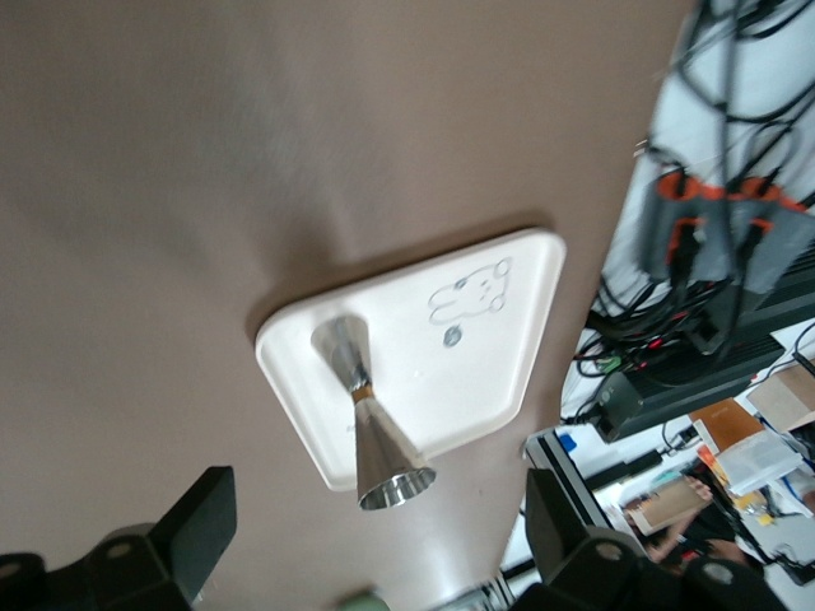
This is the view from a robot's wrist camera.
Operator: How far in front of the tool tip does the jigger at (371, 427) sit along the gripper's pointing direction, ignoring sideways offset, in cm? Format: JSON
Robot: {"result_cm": 12.0}
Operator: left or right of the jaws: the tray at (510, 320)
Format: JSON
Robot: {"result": "right"}
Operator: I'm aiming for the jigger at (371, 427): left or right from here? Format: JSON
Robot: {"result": "left"}
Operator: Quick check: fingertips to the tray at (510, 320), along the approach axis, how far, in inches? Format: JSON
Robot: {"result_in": 9.9}
